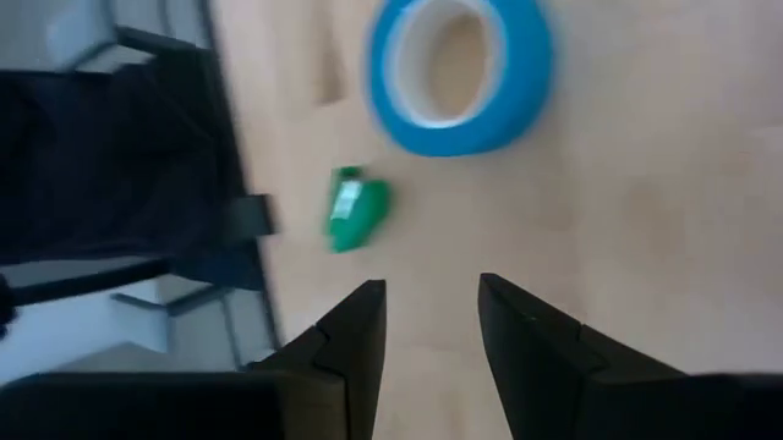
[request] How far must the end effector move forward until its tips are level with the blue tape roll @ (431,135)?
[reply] ~39 millimeters
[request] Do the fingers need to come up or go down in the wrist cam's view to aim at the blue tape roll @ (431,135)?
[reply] up
